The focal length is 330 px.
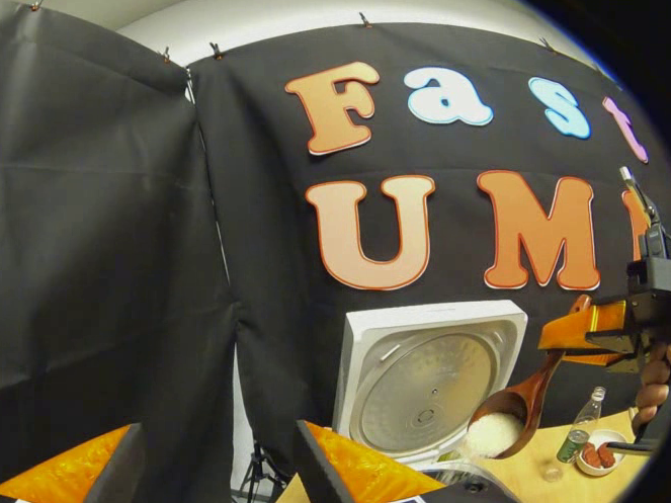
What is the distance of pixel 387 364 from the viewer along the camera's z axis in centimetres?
31.7

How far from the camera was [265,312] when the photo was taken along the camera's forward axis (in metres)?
0.946

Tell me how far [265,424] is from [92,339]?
0.744m

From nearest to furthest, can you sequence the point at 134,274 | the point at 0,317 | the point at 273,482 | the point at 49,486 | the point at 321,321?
the point at 49,486 → the point at 0,317 → the point at 134,274 → the point at 321,321 → the point at 273,482

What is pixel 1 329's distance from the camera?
0.259m

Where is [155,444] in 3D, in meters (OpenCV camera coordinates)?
(-0.399, 0.537, 0.561)

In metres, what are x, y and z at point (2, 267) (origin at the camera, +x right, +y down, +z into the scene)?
(-0.468, 0.005, 0.282)

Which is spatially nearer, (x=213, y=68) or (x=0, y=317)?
(x=0, y=317)

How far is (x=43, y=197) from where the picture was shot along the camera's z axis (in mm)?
378

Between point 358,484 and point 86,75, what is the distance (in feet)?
3.027

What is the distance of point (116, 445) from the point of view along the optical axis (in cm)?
8.6

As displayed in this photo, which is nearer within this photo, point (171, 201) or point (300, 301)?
point (171, 201)

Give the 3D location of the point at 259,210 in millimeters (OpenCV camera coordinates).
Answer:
(-222, -144, 952)

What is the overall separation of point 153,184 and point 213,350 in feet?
1.796

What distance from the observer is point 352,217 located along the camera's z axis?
2.842 ft

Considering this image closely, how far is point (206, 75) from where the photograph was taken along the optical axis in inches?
39.83

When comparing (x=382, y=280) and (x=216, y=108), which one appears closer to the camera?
(x=382, y=280)

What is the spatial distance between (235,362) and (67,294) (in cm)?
67.0

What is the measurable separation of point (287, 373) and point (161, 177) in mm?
759

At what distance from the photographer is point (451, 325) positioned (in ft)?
1.047

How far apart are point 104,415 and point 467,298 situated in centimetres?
86.4

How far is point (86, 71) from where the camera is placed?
1.672ft

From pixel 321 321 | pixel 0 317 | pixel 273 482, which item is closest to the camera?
pixel 0 317
